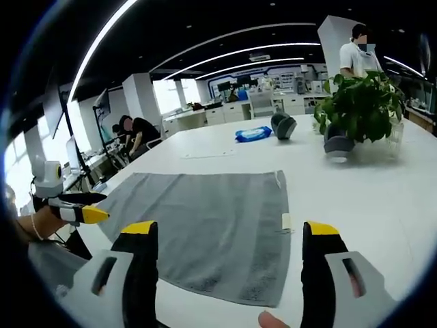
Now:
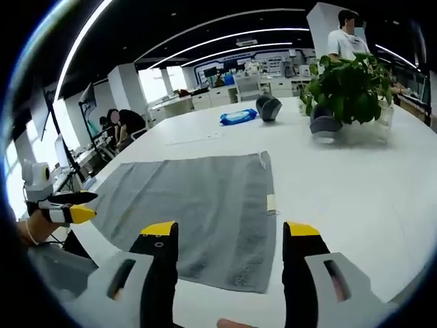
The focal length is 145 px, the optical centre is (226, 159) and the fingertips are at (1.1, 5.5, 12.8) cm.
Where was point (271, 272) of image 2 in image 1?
[284, 287]
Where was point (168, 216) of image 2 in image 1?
[183, 230]
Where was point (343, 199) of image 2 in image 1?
[354, 217]
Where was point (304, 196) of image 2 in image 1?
[318, 215]
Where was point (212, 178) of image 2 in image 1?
[228, 195]
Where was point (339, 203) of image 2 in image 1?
[350, 222]
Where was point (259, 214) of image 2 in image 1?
[274, 232]
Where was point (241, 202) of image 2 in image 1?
[256, 220]
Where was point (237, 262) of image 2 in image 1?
[252, 277]
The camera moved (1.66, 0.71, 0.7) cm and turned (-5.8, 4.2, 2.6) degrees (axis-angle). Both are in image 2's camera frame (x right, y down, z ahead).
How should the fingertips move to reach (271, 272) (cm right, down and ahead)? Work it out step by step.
Match in image 1: (284, 287)
Lens distortion: too large to triangulate
Depth by eye ≈ 14.8 cm
Right of the camera ≈ 6.3 cm
Down from the camera ≈ 15.6 cm
From the fingertips = (right, down, depth) - fingertips = (6.3, 15.6, 14.8) - (1.1, 5.5, 12.8) = (5.2, 10.1, 2.0) cm
Between the fingers? no
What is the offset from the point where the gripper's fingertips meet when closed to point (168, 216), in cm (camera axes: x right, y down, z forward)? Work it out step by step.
Match in image 1: (183, 230)
Lens distortion: too large to triangulate
Depth by eye ≈ 27.5 cm
Right of the camera ≈ -12.2 cm
Down from the camera ≈ 12.1 cm
From the fingertips = (right, down, depth) - fingertips = (-12.2, 12.1, 27.5) - (1.1, 5.5, 12.8) = (-13.3, 6.6, 14.7) cm
Between the fingers? no
